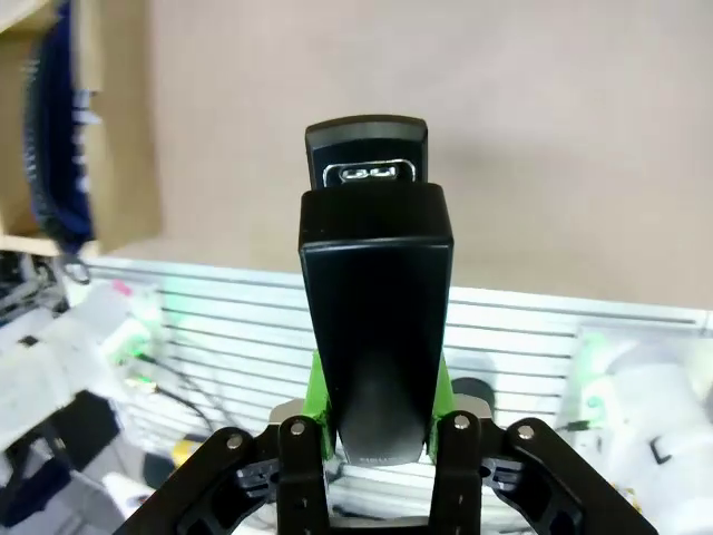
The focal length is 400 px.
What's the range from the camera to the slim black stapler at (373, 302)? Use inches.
3.5 inches or so.
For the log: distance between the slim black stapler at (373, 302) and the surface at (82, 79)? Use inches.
Just about 11.5 inches.
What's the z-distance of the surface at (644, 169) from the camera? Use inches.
Somewhere near 9.1 inches.
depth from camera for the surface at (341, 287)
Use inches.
About 3.5 inches.
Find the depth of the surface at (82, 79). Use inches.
Its depth is about 8.9 inches.
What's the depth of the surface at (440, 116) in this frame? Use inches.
10.1 inches.
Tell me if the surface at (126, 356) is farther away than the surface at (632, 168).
yes
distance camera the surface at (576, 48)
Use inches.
Approximately 8.4 inches.
